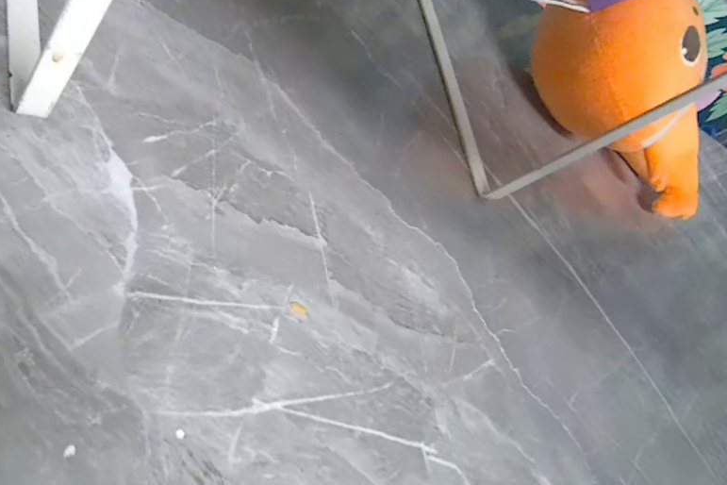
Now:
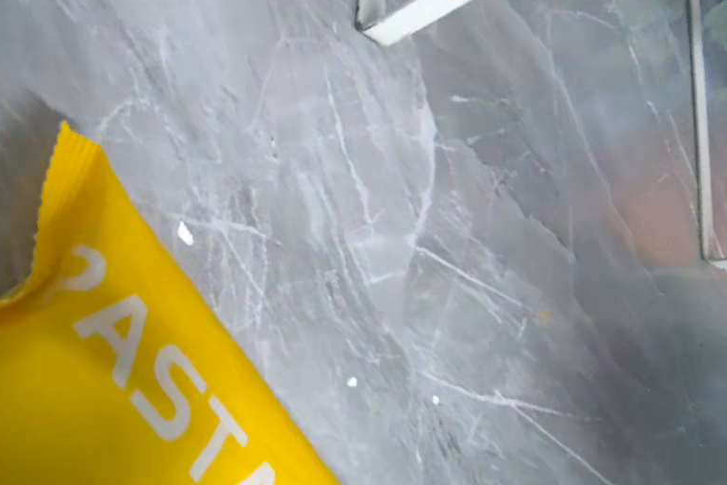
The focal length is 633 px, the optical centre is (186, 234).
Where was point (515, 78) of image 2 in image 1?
[220, 99]
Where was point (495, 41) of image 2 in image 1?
[188, 73]
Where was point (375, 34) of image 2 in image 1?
[27, 108]
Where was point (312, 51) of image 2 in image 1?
out of view
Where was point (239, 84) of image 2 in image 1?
out of view
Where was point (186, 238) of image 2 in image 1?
out of view
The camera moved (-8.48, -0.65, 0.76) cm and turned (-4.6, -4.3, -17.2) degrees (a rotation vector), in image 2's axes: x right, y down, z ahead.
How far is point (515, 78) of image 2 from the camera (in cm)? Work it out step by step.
Same point in image 1: (220, 99)
Lens distortion: small, but non-square pixels can throw off triangulation
Depth by eye ≈ 26.8 cm
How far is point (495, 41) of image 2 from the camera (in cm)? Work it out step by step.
Same point in image 1: (188, 73)
Lens distortion: small, but non-square pixels can throw off triangulation
Depth by eye ≈ 26.3 cm
